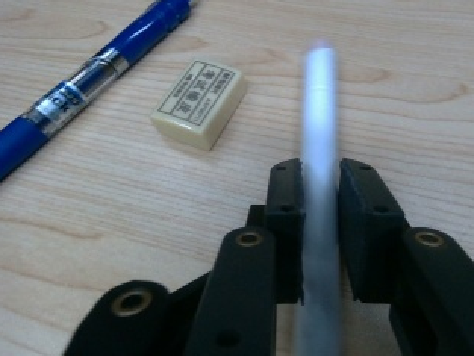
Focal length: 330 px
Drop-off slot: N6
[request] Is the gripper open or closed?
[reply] Closed on an object.
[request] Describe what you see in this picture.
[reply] A black gripper holds a blurry white stick above a light wood-grain surface, with a blue pen and a small cream-coloured block with printed characters lying nearby.
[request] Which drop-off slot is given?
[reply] N6
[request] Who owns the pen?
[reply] Can't tell from the photo.
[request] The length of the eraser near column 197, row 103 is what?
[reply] ~34 mm
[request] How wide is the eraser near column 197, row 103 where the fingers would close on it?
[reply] ~23 mm
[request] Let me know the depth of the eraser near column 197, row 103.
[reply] ~119 mm
